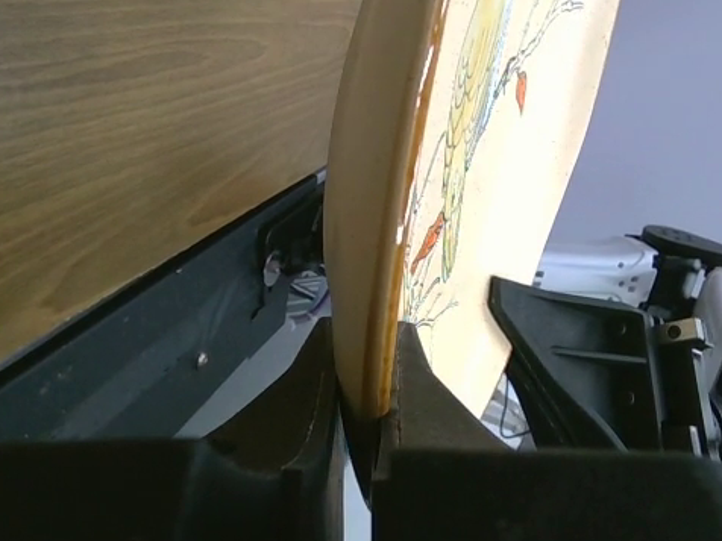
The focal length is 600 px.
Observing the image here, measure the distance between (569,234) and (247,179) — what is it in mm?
500

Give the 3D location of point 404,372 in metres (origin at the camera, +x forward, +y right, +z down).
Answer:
(0.104, 0.008, 0.018)

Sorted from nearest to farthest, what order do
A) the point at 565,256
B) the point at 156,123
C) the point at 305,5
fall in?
the point at 156,123
the point at 305,5
the point at 565,256

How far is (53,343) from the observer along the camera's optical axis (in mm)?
286

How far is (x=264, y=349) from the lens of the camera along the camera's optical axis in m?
0.533

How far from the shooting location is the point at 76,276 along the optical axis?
28.7 cm

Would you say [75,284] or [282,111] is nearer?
[75,284]

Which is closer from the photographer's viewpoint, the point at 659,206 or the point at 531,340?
the point at 531,340

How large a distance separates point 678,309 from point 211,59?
1.364 ft

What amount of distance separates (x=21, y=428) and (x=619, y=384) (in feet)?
0.878

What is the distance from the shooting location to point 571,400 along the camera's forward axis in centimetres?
22.5

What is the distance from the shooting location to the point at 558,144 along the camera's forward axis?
0.727 ft

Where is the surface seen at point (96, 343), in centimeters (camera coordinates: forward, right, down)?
(31.4, -13.6, 3.7)

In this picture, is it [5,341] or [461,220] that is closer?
[461,220]

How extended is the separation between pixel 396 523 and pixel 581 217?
782mm

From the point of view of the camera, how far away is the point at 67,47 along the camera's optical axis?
243 millimetres

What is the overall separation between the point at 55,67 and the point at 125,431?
0.212 m

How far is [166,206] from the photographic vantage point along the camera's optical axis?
0.338m

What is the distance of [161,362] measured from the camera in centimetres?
37.8

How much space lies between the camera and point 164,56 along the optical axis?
0.983 feet

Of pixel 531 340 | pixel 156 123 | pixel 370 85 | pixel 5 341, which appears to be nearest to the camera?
pixel 370 85

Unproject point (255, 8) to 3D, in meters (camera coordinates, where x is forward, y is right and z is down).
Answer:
(0.365, -0.065, -0.162)

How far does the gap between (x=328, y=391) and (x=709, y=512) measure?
0.231ft
